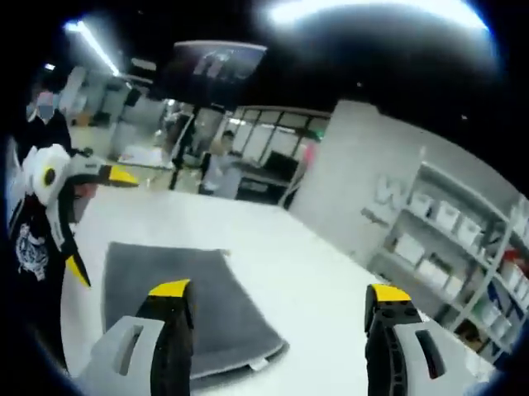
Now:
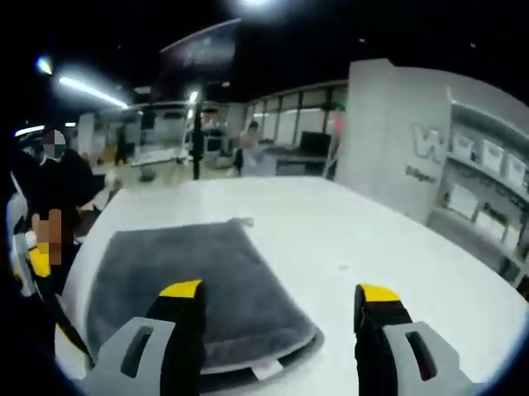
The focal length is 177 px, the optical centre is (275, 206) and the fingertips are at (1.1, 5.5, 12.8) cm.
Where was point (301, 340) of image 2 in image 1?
[272, 348]
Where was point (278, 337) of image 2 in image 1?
[254, 346]
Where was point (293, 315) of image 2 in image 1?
[265, 331]
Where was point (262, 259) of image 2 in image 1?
[240, 284]
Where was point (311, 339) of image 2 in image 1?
[279, 348]
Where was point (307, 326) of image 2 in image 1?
[275, 339]
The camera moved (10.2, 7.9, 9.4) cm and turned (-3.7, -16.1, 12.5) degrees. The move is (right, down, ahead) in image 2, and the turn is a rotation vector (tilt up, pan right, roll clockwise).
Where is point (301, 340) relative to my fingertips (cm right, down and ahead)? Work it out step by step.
In image 1: (272, 348)
Lens distortion: too large to triangulate
Estimated depth ≈ 16.0 cm
Right of the camera ≈ 3.0 cm
Down from the camera ≈ 15.6 cm
Offset = (right, down, depth) − fingertips = (3.0, 15.6, 16.0) − (1.1, 5.5, 12.8) = (1.9, 10.1, 3.2) cm
If I closed now, would that point be between the fingertips? no
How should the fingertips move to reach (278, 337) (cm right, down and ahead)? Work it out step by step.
In image 1: (254, 346)
Lens distortion: too large to triangulate
Estimated depth ≈ 16.6 cm
Right of the camera ≈ 0.4 cm
Down from the camera ≈ 15.4 cm
Offset = (right, down, depth) − fingertips = (0.4, 15.4, 16.6) − (1.1, 5.5, 12.8) = (-0.7, 9.9, 3.8) cm
If I closed now, would that point be between the fingertips? no
